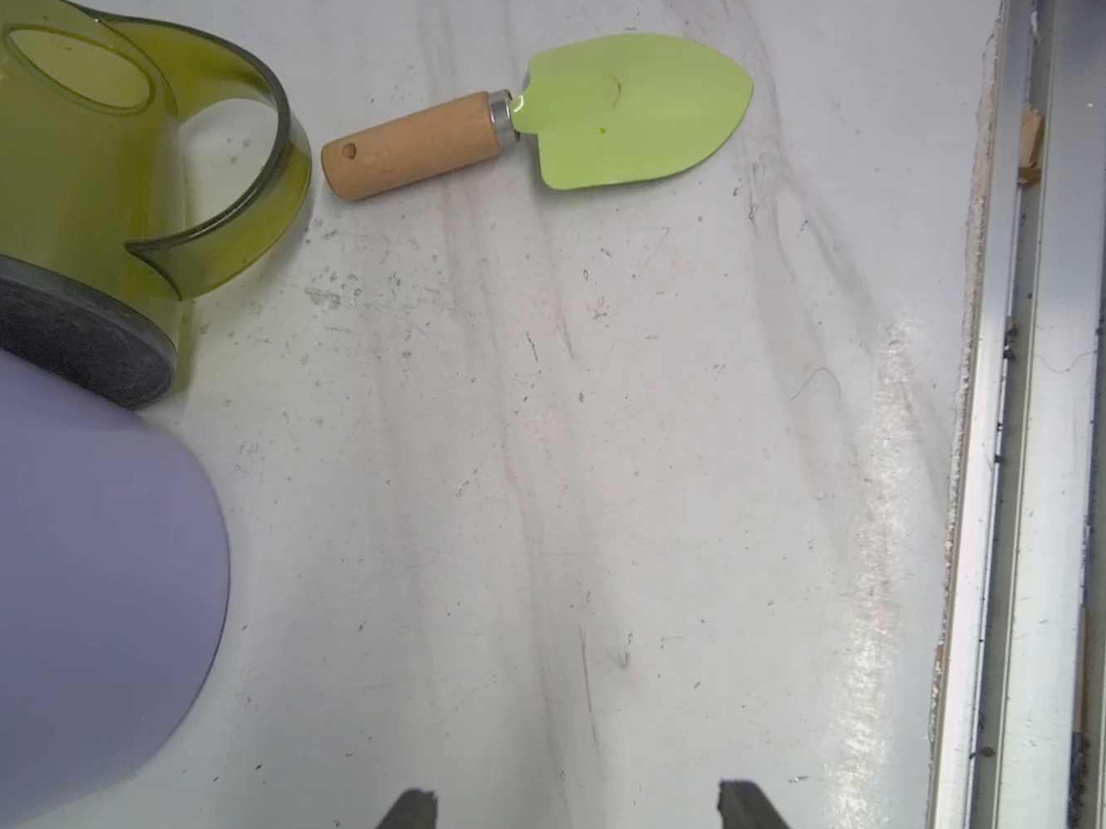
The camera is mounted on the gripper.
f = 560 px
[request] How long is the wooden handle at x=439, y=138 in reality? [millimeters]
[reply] About 76 millimeters.
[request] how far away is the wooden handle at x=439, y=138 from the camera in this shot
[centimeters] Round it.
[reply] About 23 centimeters.
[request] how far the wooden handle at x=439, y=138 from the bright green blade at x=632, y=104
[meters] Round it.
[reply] About 0.08 meters.
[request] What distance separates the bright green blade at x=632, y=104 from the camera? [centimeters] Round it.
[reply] About 23 centimeters.
